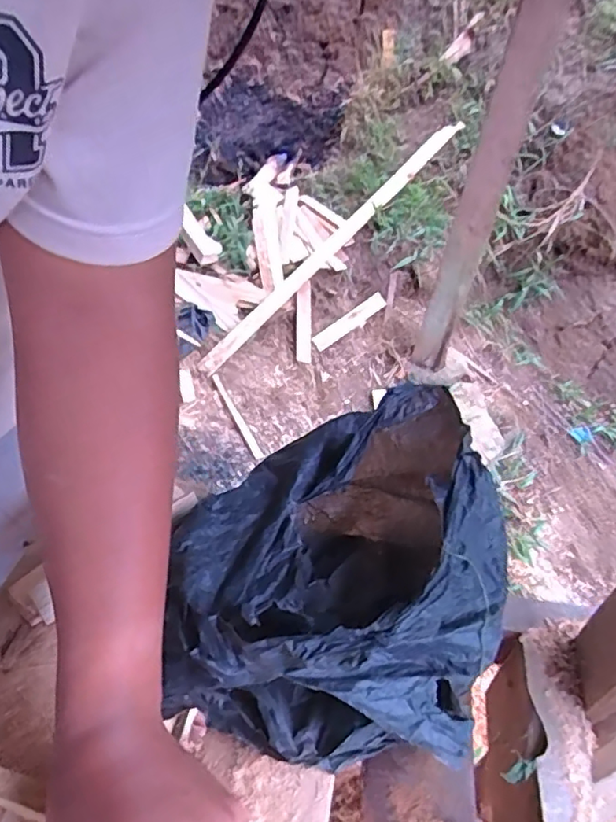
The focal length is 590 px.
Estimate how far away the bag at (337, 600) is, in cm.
46.1
